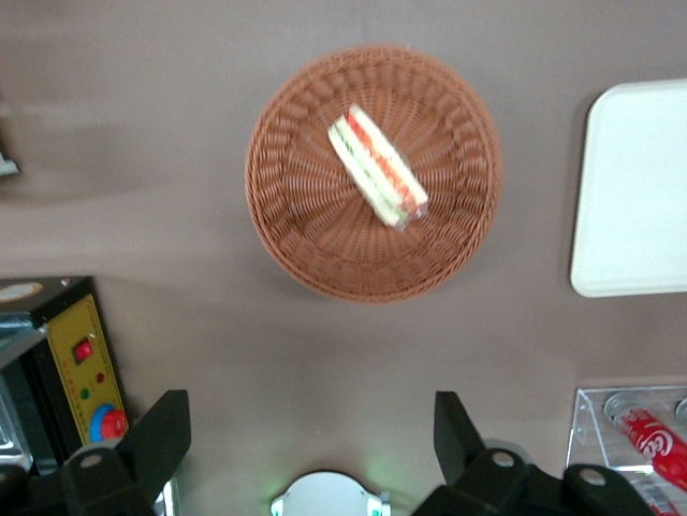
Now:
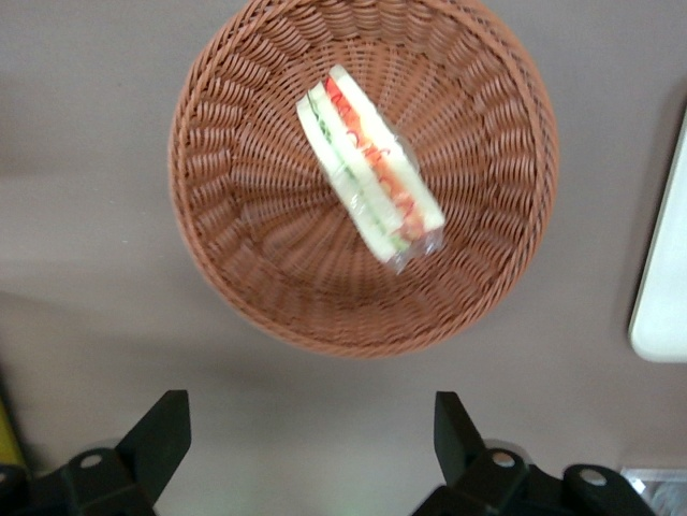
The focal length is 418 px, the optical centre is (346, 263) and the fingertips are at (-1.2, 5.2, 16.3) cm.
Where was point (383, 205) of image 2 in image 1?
[389, 191]
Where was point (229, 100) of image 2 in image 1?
[283, 131]
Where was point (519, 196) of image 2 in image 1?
[479, 183]
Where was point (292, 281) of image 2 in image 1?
[326, 254]
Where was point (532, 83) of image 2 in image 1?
[480, 109]
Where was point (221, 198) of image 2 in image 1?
[277, 197]
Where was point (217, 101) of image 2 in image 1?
[276, 132]
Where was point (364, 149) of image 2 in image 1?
[375, 158]
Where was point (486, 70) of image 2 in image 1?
[449, 104]
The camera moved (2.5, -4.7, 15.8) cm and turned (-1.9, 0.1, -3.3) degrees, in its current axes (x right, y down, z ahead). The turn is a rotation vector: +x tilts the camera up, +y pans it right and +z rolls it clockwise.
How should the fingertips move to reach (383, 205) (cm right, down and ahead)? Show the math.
Match in image 1: (389, 191)
Lens distortion: small
Corrected for the turn = (389, 191) rotated by (1.9, -0.1, 3.3) degrees = (393, 179)
Parallax in y = 179 − 205 = -26 px
Pixels from centre = 179 − 263 = -84 px
Depth = (focal length × move down − pixels from centre × move ahead) ÷ parallax = (418 × (-4.7) − (-84) × 15.8) ÷ (-26) = (-1964.6 − (-1327.2)) ÷ (-26) = -637.4 ÷ (-26) = 24.5 cm
Right of the camera = (x − centre x) × depth ÷ focal length = (383 − 346) × 24.5 ÷ 418 = 2.2 cm
Down from the camera = (y − centre y) × depth ÷ focal length = (205 − 263) × 24.5 ÷ 418 = -3.4 cm
From the fingertips = (right, down, depth) − fingertips = (2.2, -3.4, 24.5) − (-1.2, 5.2, 16.3) = (3.4, -8.6, 8.2) cm
Between the fingers? no
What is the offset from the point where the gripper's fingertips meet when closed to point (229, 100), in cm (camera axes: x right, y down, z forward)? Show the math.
Match in image 1: (283, 131)
Lens distortion: small
Corrected for the turn = (283, 131) rotated by (1.9, -0.1, 3.3) degrees = (290, 112)
Parallax in x = 290 − 229 = 61 px
Pixels from centre = 290 − 346 = -56 px
Depth = (focal length × move right − pixels from centre × move ahead) ÷ parallax = (418 × 2.5 − (-56) × 15.8) ÷ 61 = (1045 − (-884.8)) ÷ 61 = 1929.8 ÷ 61 = 31.6 cm
Right of the camera = (x − centre x) × depth ÷ focal length = (229 − 346) × 31.6 ÷ 418 = -8.8 cm
Down from the camera = (y − centre y) × depth ÷ focal length = (100 − 263) × 31.6 ÷ 418 = -12.3 cm
From the fingertips = (right, down, depth) − fingertips = (-8.8, -12.3, 31.6) − (-1.2, 5.2, 16.3) = (-7.6, -17.5, 15.3) cm
Between the fingers? no
